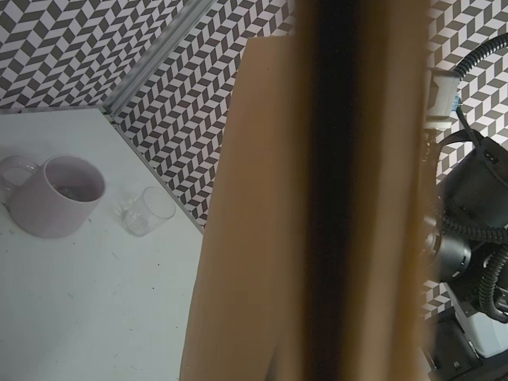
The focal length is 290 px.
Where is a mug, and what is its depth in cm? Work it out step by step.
Pixel: (50, 204)
Edge pixels: (47, 160), (48, 237)
Apparent size = √((48 − 47)² + (237 − 160)²) = 77 px
Real size ≈ 11.4 cm
Distance = focal length × real size / apparent size = 290 × 11.4 / 77 = 42.9 cm
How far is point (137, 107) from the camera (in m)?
0.781
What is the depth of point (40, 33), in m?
0.469
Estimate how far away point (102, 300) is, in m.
0.471
